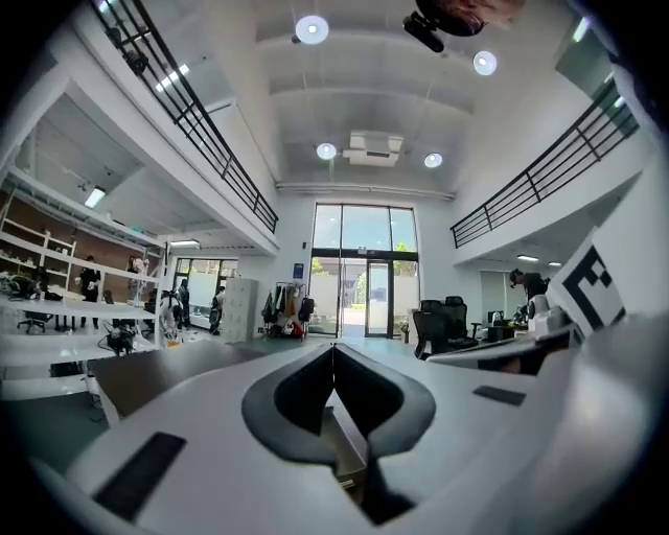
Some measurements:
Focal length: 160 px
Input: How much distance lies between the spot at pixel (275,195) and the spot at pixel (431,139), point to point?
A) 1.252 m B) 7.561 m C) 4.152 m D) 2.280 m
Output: C
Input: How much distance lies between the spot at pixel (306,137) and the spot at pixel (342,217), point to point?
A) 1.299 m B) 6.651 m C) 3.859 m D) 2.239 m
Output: D
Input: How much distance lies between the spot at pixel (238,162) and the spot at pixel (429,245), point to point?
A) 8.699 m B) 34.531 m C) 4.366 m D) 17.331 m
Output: C
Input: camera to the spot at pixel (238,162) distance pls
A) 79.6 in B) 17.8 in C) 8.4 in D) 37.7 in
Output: A
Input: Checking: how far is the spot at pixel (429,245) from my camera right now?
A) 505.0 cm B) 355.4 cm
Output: B
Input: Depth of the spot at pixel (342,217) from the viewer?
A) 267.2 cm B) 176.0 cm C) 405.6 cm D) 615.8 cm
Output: C
